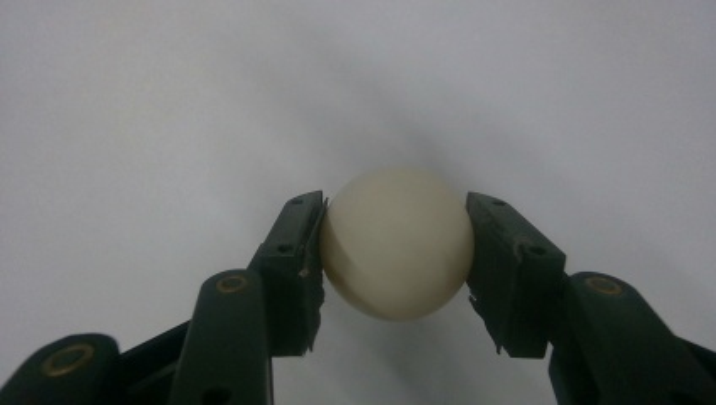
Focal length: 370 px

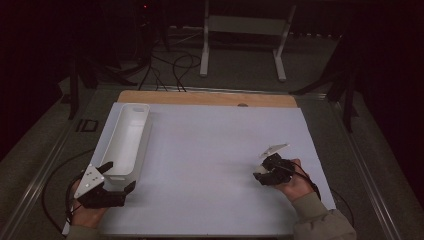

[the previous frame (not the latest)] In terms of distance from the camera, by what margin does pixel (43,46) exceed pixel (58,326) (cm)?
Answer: 2.5 cm
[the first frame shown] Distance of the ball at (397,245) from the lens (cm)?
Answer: 8.4 cm
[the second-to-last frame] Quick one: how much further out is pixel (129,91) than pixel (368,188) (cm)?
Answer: 7.5 cm
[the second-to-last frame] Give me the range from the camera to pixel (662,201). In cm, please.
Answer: 16.8 cm
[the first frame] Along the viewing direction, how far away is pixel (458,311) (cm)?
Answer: 15.3 cm
